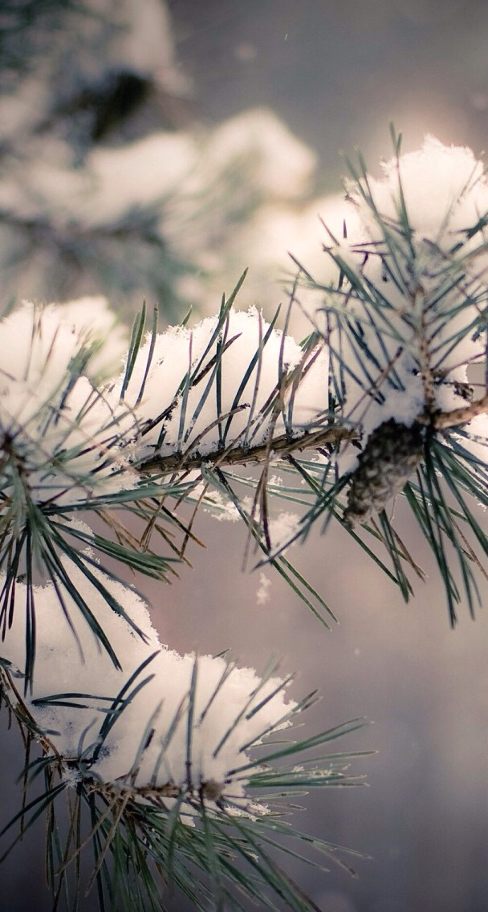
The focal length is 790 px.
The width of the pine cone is 0.018m.
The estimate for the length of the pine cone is 0.042m.
